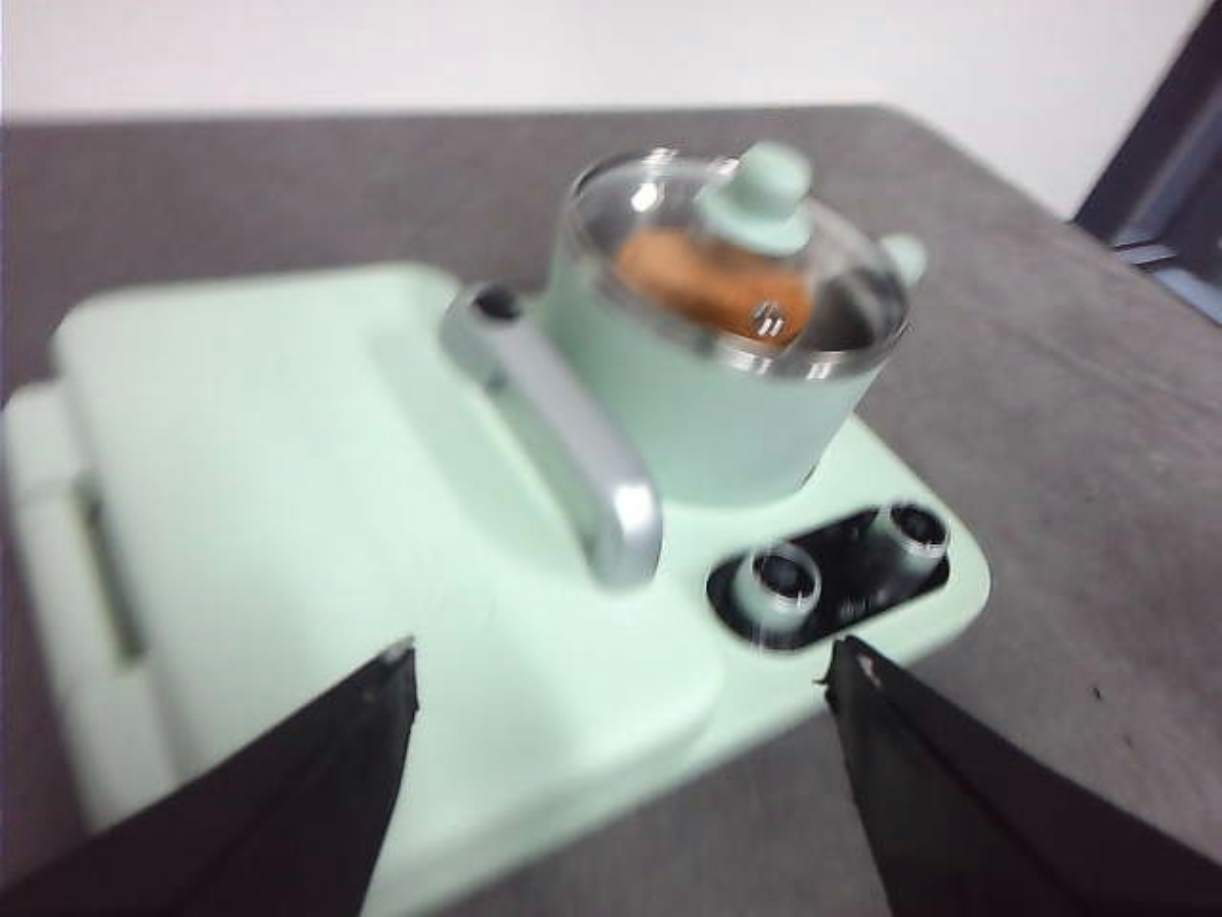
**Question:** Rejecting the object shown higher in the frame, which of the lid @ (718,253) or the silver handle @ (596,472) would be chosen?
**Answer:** the silver handle

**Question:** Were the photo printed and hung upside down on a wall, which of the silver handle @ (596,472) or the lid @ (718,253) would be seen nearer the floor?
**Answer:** the lid

